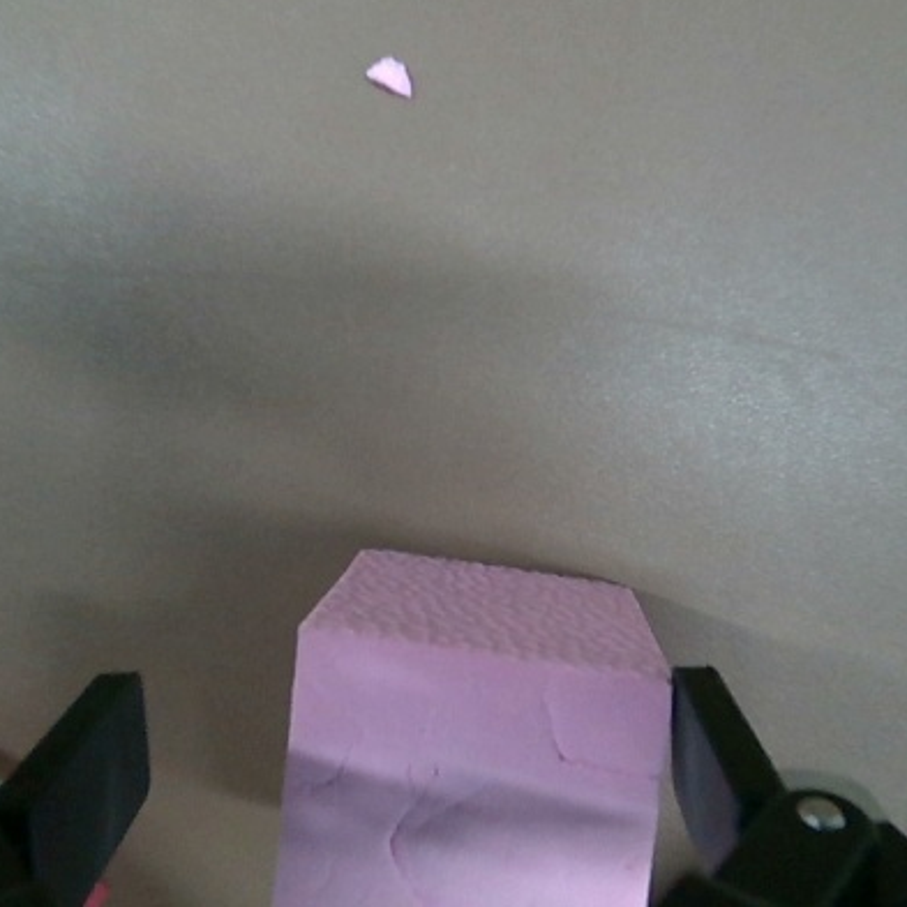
Q: how far ahead of the gripper tips is the pink crumb at [388, 77] along its axis
Options: 1.0 centimeters | 4.7 centimeters | 2.2 centimeters
A: 4.7 centimeters
Q: State the up/down offset of the pink crumb at [388, 77] from the gripper's pointing line in the end effector's frame.
Options: 11.7 centimeters up | 11.7 centimeters down
A: 11.7 centimeters up
Q: What distance is the pink block at [476, 723] from the camera at?
Options: 13.4 centimeters | 26.8 centimeters | 53.6 centimeters | 6.7 centimeters
A: 13.4 centimeters
Q: What side-to-side motion aligns the claw with the pink crumb at [388, 77], in cm?
A: 0.7 centimeters left
Q: Is the pink block at [476, 723] rightward of where the gripper currently is?
Options: No | Yes
A: Yes
